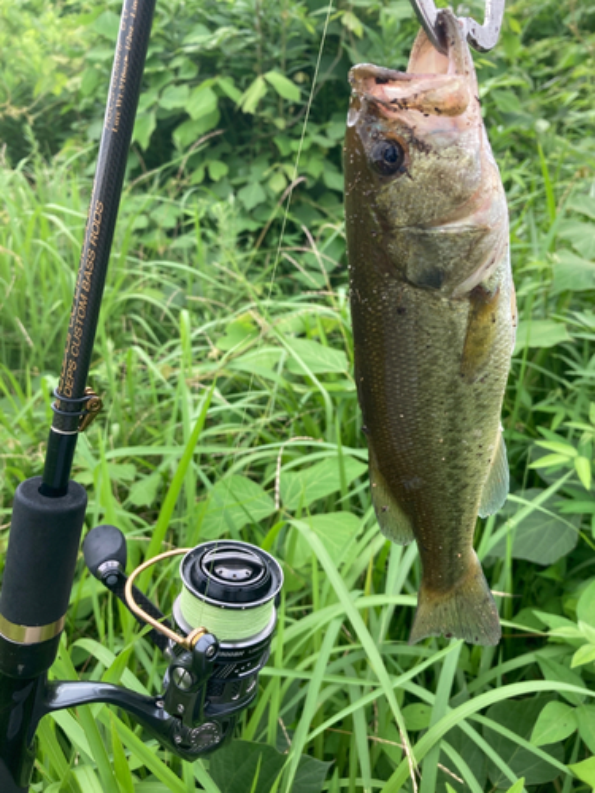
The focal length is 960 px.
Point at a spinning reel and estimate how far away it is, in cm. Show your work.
Location: (197, 636)
Edges: (188, 549), (208, 752)
Span in pixels = sqrt((208 - 188)^2 + (752 - 549)^2) = 204 px
Real span: about 9.4 cm
Distance = focal length * real span / span in pixels = 960 * 9.4 / 204 = 44.2 cm
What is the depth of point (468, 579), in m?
0.45
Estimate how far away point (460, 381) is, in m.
0.41
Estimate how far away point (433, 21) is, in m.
0.35
